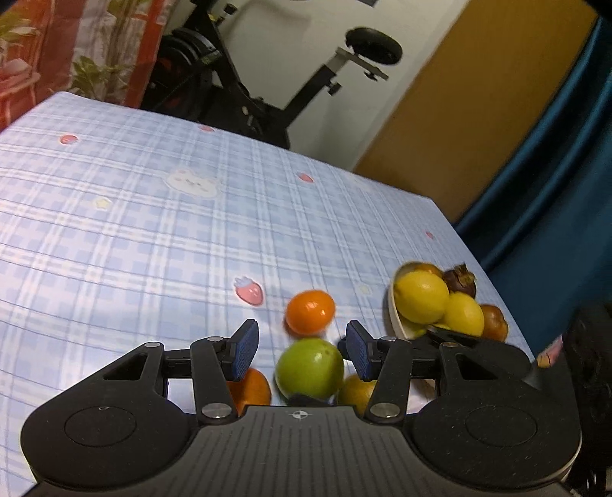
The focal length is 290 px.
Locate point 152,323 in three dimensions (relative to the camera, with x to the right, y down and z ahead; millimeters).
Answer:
(-102, 44, 168)

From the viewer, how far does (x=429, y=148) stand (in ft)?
2.008

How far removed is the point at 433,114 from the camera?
0.560m

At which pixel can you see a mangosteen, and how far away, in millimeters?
(461, 280), 310 millimeters

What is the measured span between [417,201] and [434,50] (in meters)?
0.374

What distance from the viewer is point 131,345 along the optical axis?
15.1 centimetres

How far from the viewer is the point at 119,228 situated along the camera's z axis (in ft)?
0.664

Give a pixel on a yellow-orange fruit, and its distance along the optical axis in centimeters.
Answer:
(355,390), 16.1 centimeters

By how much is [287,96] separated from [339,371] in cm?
127.6

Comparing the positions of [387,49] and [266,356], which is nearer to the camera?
[266,356]

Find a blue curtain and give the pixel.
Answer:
(555,171)

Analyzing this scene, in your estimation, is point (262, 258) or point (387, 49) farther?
point (387, 49)

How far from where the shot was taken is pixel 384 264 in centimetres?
35.3

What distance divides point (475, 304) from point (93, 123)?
1.732 ft

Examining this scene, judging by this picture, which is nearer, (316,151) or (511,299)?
(511,299)

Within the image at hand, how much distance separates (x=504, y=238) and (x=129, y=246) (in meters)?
0.758

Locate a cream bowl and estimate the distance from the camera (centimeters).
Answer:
(396, 313), 26.3 centimeters

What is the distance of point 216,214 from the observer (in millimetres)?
271

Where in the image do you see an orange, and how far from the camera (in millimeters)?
[310, 312], 204 millimeters

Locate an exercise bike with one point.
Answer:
(244, 88)

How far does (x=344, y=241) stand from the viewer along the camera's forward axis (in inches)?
13.67

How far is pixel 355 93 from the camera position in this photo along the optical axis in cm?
109.5

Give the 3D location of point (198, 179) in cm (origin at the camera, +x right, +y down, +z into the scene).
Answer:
(-11.9, -8.7, 29.6)
